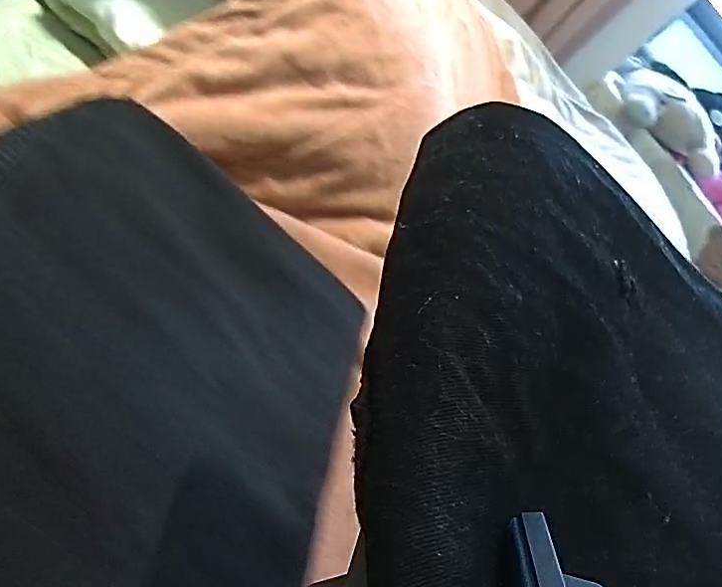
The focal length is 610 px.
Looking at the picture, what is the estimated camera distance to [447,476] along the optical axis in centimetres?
10.0

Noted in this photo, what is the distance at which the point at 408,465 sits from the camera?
0.099 metres

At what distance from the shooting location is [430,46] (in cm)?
54.9

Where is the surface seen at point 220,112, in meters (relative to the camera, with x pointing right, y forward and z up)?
(-0.102, 0.419, 0.129)

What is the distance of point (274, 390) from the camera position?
0.270 metres

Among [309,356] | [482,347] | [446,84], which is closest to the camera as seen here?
[482,347]

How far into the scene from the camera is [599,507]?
13.2 centimetres

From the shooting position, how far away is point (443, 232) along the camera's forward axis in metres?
0.124

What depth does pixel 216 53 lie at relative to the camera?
1.403 ft

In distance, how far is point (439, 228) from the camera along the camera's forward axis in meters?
0.125

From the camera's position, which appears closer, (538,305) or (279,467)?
(538,305)

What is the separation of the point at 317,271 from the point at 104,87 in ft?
0.707

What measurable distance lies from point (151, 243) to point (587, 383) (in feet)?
0.668

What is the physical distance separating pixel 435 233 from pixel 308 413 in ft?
0.565

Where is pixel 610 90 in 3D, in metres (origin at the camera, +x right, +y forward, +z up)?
(0.670, 1.548, 0.584)

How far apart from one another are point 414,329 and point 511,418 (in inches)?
1.11

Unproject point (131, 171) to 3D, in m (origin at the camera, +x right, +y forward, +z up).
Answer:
(-0.115, 0.289, 0.062)

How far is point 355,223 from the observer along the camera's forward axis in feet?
1.599

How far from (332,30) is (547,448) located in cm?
41.2

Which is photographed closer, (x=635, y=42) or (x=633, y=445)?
(x=633, y=445)

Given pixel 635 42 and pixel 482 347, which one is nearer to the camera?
pixel 482 347

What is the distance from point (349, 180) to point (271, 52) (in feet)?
0.388

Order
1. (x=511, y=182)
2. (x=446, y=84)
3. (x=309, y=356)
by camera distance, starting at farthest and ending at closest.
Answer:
1. (x=446, y=84)
2. (x=309, y=356)
3. (x=511, y=182)
